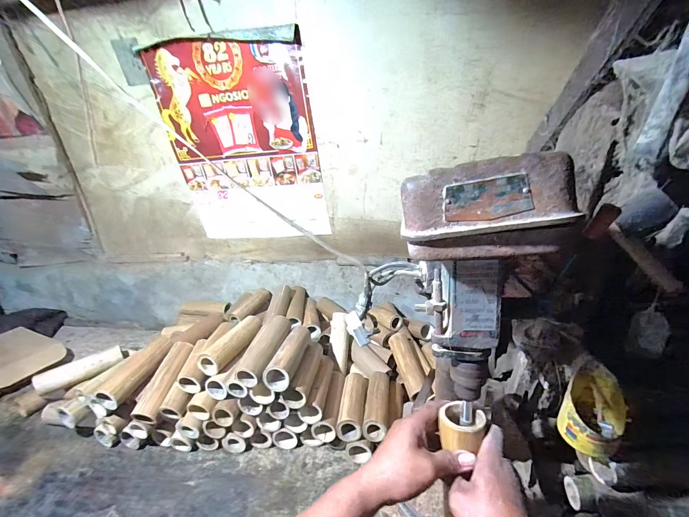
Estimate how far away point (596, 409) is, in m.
0.53
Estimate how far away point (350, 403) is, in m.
0.72
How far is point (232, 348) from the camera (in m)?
0.72
